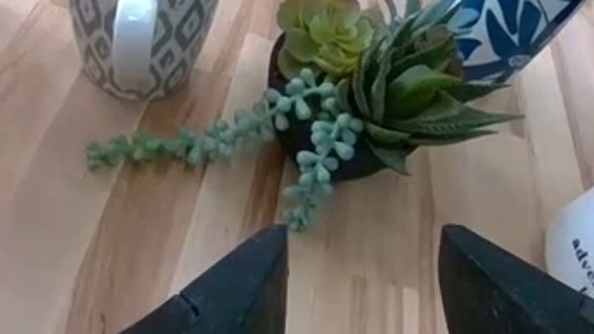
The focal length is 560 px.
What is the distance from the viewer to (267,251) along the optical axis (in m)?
0.091

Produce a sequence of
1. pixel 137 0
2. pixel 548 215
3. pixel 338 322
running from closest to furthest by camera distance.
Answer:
1. pixel 137 0
2. pixel 338 322
3. pixel 548 215

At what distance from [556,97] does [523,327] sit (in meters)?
0.435

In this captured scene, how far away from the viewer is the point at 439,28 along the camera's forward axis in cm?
28.3

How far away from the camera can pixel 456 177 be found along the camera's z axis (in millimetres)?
372

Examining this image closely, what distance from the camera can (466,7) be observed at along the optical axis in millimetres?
369

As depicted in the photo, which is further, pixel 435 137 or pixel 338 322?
pixel 338 322

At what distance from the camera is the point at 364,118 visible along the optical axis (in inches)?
10.98

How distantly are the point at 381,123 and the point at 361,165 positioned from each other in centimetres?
3.3

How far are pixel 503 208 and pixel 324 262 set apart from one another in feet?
0.449

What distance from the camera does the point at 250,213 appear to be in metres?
0.314

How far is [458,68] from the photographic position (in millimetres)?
287

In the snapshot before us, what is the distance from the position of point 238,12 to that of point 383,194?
0.172 meters

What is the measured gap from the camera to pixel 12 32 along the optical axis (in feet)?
1.123

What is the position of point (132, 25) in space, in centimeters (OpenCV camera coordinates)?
(-7.1, -6.2, 24.6)

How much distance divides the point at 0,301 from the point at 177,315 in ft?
0.726

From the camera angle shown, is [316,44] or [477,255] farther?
[316,44]

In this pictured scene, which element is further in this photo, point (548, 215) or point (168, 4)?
point (548, 215)

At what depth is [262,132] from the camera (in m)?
0.308

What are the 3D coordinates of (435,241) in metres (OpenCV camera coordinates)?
(0.084, 0.045, 0.337)

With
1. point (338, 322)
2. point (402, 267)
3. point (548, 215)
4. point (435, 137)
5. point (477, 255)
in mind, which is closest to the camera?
point (477, 255)

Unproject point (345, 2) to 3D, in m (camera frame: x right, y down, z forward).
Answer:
(0.028, -0.093, 0.314)

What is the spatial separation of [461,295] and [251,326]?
40 mm
